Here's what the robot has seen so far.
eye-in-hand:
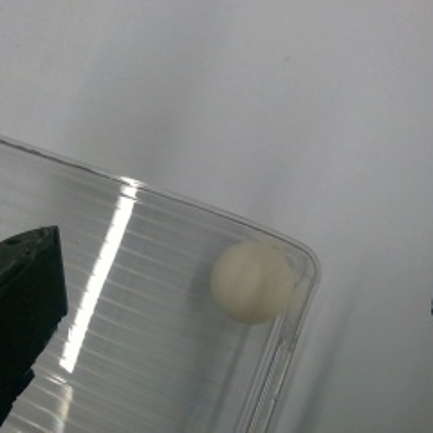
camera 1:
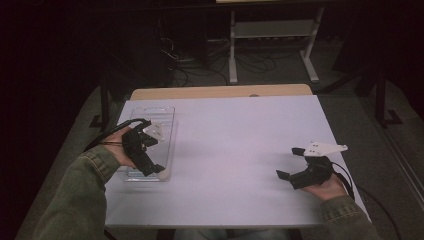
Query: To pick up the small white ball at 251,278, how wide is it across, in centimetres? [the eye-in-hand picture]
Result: I'd estimate 4.7 cm.
